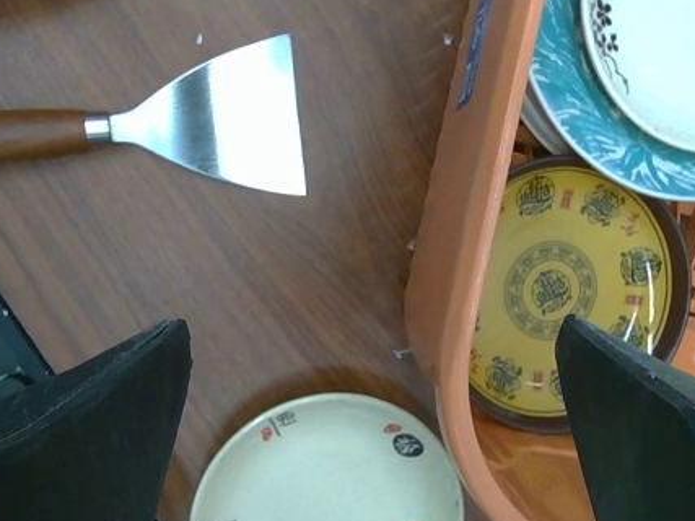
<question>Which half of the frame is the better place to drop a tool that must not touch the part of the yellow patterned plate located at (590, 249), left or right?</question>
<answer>left</answer>
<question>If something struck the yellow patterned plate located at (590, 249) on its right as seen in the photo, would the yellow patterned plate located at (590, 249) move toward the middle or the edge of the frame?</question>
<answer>the middle</answer>
